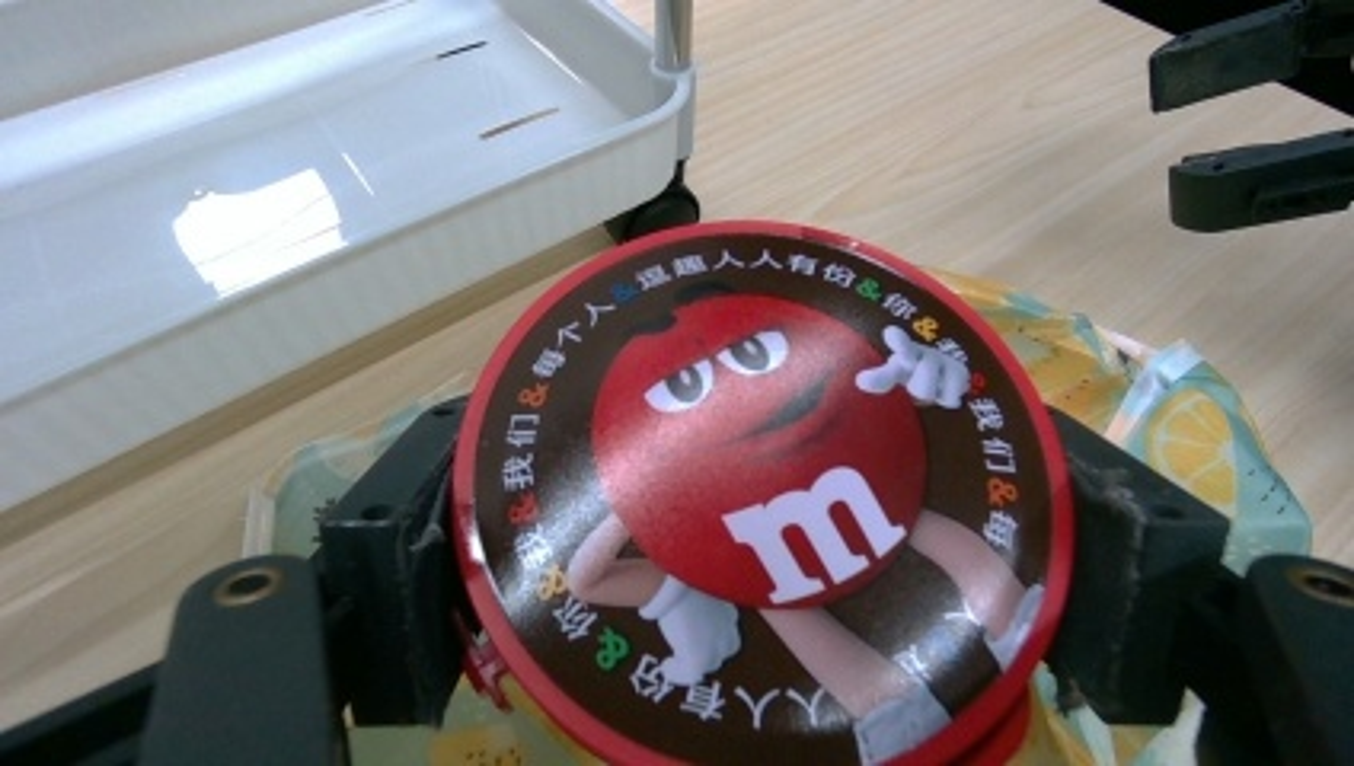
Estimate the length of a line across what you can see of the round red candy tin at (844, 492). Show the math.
Real size ~ 6.6 cm
Edges: (454, 496), (1064, 490)
Size in pixels = sqrt((1064 - 454)**2 + (496 - 490)**2) = 610 px
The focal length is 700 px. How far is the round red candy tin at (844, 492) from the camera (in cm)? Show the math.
Depth = focal length * real size / size in pixels = 700 * 6.6 / 610 = 7.6 cm
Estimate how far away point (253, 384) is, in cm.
20.0
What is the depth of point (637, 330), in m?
0.084
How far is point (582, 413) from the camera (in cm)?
7.9
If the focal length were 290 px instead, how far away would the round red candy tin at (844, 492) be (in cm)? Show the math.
Depth = focal length * real size / size in pixels = 290 * 6.6 / 610 = 3.1 cm
